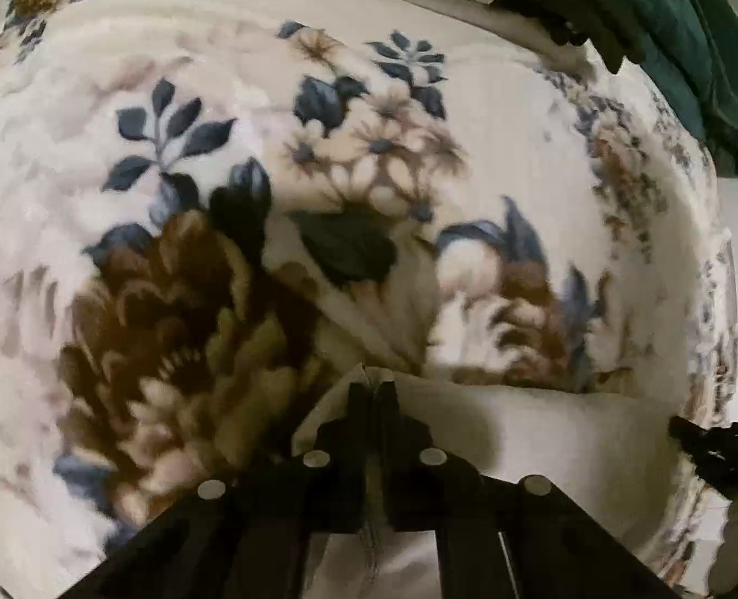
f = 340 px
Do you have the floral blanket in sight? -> Yes
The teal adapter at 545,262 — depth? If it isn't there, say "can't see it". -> can't see it
